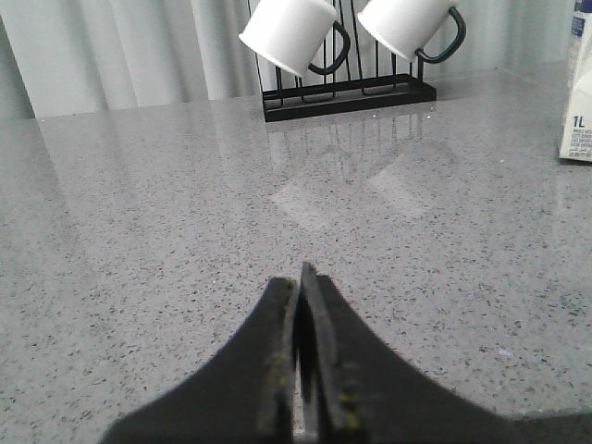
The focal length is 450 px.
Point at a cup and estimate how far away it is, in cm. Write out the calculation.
Position in the image: (403, 25)
Opposite edges: (368, 31), (465, 31)
Apparent span = 465 − 368 = 97 px
True span ≈ 10.9 cm
Depth = focal length × true span ÷ apparent span = 450 × 10.9 ÷ 97 = 50.6 cm
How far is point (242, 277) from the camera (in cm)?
27.0
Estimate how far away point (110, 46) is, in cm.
71.7
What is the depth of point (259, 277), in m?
0.269
